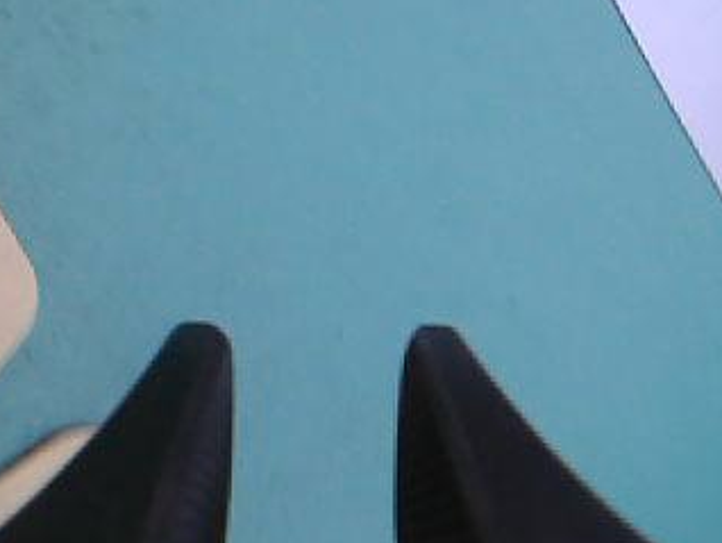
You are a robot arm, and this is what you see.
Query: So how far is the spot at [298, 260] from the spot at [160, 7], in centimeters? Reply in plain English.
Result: Going straight from the spot at [298, 260] to the spot at [160, 7] covers 10.5 cm.
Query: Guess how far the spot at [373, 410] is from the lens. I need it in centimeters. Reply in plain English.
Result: The range from the camera to the spot at [373, 410] is 43.5 cm.
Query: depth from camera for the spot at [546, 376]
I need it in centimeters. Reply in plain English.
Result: From the lens, the spot at [546, 376] is about 48.8 cm away.
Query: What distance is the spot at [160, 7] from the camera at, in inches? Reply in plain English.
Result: In camera coordinates, the spot at [160, 7] has a depth of 14.6 in.
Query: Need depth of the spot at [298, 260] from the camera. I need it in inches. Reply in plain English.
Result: The distance from the camera to the spot at [298, 260] is 16.2 in.
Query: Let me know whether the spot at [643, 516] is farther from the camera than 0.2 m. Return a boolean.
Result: true
